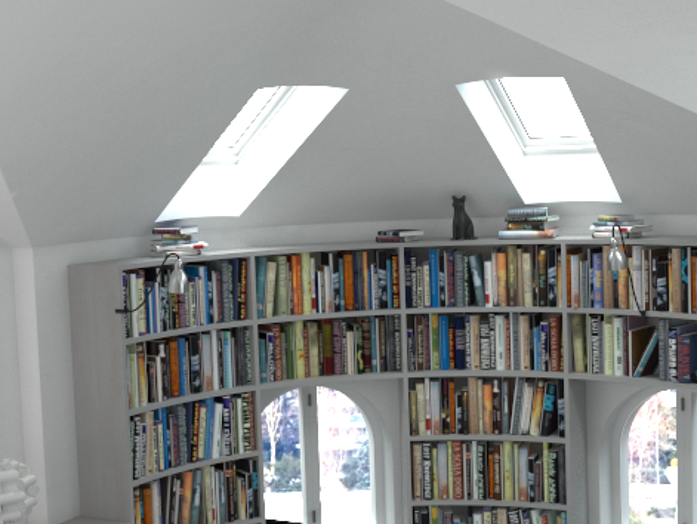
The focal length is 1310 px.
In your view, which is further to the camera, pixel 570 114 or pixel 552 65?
pixel 570 114

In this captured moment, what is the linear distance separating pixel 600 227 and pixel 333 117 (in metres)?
1.68

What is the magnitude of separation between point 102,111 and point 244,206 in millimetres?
2090

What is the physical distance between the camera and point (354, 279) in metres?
7.75

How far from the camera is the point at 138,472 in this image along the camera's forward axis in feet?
22.8

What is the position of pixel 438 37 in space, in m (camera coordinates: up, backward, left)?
(1.10, -6.47, -0.44)

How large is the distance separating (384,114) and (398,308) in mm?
1315

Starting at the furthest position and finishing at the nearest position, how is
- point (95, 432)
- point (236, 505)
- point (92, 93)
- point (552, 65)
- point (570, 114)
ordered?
1. point (570, 114)
2. point (236, 505)
3. point (95, 432)
4. point (552, 65)
5. point (92, 93)

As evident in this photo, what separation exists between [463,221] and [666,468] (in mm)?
22086

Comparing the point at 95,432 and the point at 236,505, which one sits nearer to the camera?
the point at 95,432

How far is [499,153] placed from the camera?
292 inches

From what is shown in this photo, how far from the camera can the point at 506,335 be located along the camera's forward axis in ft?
25.6

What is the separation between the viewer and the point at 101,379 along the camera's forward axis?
271 inches

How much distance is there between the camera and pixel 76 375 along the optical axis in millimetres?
6967

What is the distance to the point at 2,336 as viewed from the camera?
21.8ft

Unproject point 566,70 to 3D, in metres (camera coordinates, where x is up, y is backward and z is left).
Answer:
(0.94, -6.49, -1.06)

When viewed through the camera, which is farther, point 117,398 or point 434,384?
point 434,384

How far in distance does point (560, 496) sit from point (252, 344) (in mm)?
2000

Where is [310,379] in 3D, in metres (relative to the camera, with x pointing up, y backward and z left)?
(-0.69, -7.66, 0.23)

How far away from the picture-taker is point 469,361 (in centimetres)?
785

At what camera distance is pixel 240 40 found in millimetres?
5727

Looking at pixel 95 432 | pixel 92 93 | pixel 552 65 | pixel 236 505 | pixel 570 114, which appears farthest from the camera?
pixel 570 114

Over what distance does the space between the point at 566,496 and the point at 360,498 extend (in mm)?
19006
